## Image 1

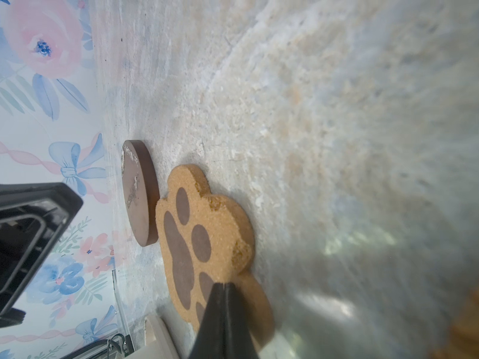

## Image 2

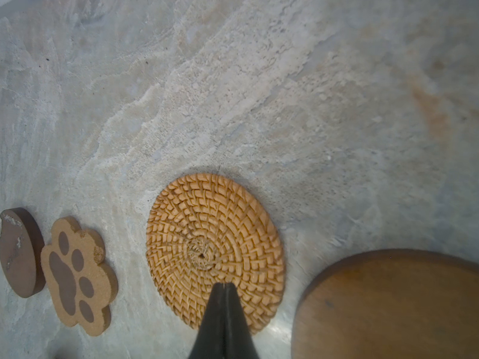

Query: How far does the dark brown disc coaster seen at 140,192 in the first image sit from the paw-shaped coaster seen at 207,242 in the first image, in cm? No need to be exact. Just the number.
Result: 11
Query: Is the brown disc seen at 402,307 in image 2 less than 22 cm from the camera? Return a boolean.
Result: true
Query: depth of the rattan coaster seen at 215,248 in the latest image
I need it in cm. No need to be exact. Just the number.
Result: 13
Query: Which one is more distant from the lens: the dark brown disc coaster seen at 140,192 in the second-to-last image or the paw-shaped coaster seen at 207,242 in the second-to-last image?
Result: dark brown disc coaster
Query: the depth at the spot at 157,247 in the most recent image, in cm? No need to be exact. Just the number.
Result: 15
